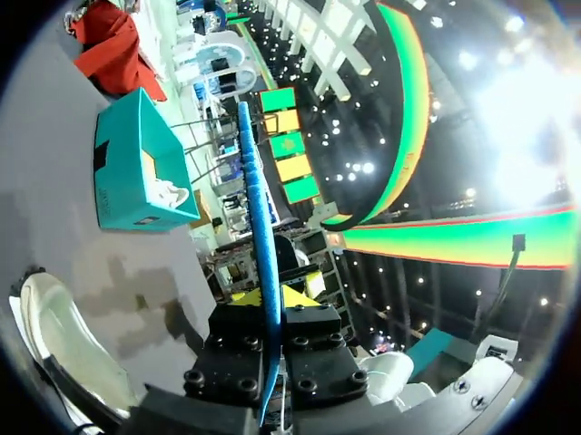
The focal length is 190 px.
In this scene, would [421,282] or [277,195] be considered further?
[277,195]

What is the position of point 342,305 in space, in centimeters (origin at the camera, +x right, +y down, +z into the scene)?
(79.5, 121.7, 234.9)

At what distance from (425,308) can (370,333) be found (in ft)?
10.507

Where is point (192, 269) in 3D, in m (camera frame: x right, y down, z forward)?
(-0.389, 0.221, 0.721)

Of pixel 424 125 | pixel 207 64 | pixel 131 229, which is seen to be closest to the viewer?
pixel 131 229

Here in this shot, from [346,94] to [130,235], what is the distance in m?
5.885

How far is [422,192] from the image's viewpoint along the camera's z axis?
367.8 centimetres

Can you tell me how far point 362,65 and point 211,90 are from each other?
419.2cm

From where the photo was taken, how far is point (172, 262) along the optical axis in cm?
55.6

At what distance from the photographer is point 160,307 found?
377 mm

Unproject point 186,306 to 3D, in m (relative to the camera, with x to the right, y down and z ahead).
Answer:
(-0.325, 0.298, 0.528)

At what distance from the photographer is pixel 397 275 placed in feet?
16.166

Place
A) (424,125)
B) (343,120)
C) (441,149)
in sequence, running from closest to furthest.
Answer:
(424,125) → (441,149) → (343,120)

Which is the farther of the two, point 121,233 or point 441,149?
point 441,149

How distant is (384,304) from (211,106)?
8.409 m

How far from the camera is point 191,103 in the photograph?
3.991 meters

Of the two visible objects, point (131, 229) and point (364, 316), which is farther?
point (364, 316)

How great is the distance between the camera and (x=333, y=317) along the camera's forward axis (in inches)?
2.56

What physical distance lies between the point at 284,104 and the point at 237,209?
417.0 cm

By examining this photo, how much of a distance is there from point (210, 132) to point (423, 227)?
20.017 ft

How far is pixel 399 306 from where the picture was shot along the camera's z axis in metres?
4.925

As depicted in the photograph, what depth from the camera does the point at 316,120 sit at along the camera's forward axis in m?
6.419

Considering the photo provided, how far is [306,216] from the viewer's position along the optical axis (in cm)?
713.3
